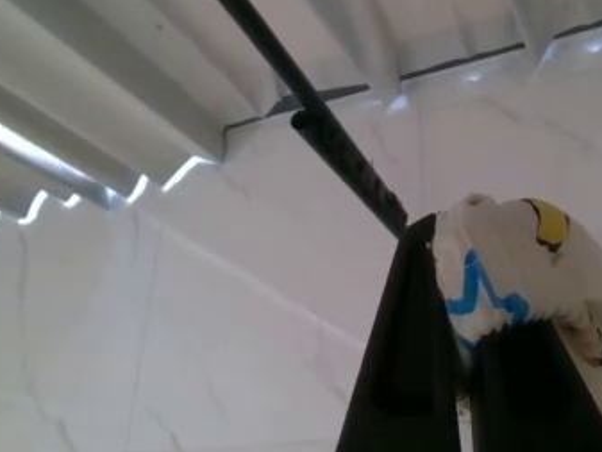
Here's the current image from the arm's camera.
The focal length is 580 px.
Of pixel column 174, row 326 and pixel column 318, row 356, which lies nearer to the camera?
a. pixel column 318, row 356
b. pixel column 174, row 326
a
please estimate depth for pixel column 233, row 200
a. 308 cm
b. 167 cm
b
How far into the scene is pixel column 143, row 276, counting from the camera?
a. 346 cm
b. 172 cm
b
